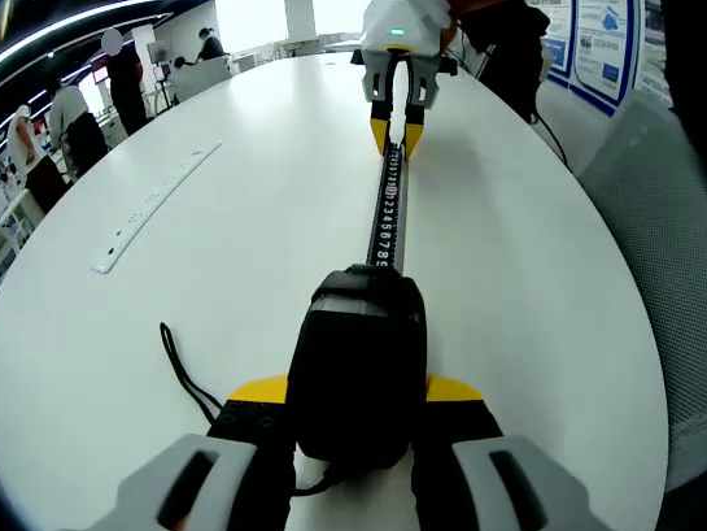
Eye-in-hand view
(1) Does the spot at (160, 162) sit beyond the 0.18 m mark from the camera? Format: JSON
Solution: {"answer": true}
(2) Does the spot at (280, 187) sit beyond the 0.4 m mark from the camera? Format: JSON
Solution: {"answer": false}
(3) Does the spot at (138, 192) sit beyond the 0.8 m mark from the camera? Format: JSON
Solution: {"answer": false}
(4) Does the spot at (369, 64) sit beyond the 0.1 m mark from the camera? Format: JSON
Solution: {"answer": true}
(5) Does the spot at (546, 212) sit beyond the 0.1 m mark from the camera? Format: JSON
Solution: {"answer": true}
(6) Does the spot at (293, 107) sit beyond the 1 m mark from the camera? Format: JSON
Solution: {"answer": false}
